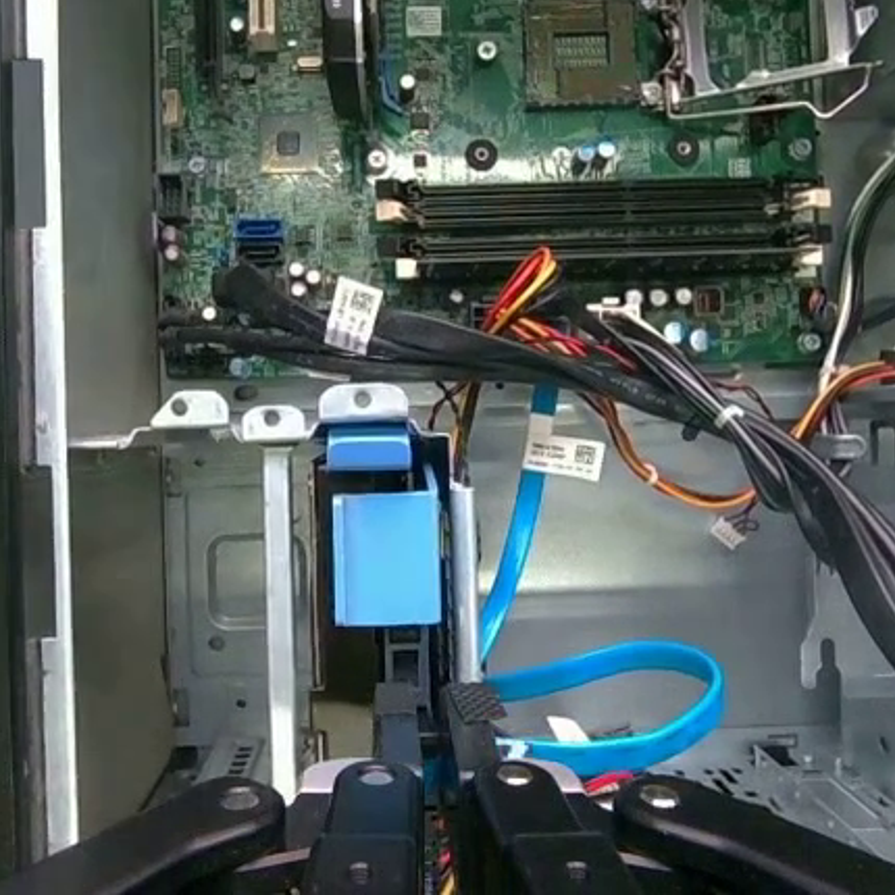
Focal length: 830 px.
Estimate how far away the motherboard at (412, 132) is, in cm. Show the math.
True span ≈ 24.2 cm
Endpoints: (159, 132), (814, 132)
Span in the image = 814 - 159 = 655 px
Distance from the camera = focal length * true span / span in the image = 830 * 24.2 / 655 = 30.7 cm
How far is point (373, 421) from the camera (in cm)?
16.4
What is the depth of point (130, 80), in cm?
27.7
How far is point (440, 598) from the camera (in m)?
0.164
